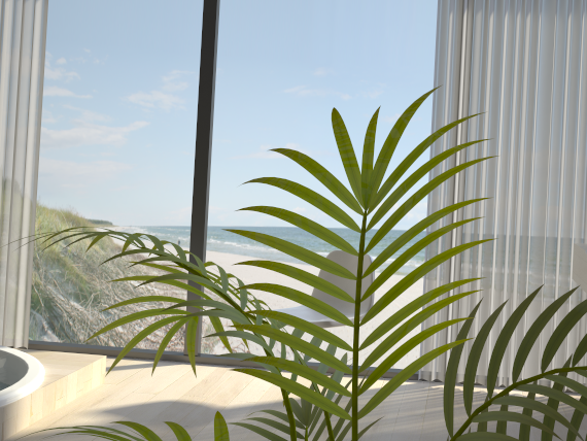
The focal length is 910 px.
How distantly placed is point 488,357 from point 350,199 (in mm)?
3893

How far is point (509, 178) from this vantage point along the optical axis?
4.52 meters

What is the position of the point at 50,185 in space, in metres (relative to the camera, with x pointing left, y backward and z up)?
(3.72, -14.36, 0.55)

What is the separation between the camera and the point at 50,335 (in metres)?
14.6

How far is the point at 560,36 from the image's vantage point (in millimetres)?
4445

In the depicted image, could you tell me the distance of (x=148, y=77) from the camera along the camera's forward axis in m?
14.8

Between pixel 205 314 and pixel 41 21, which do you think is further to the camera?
pixel 41 21

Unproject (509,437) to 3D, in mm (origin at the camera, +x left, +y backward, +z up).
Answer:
(-217, -919, -217)

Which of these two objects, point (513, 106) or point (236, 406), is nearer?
point (236, 406)

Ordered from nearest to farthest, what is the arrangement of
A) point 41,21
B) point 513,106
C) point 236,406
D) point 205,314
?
point 205,314 → point 236,406 → point 513,106 → point 41,21

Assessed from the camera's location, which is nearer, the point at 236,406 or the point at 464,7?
the point at 236,406

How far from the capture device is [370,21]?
1491 cm

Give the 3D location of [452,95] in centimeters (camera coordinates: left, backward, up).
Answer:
(-81, -460, 64)

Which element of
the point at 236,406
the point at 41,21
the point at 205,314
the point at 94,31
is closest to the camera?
the point at 205,314

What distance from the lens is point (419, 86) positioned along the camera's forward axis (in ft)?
48.7

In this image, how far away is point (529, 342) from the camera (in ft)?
3.41

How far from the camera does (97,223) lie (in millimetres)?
14689

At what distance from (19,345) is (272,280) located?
10252mm

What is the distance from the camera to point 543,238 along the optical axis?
449 cm

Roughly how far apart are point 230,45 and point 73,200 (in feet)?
11.5

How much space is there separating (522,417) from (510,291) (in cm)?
373

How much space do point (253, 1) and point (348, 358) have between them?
6.10m

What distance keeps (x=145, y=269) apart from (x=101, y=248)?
2.55ft
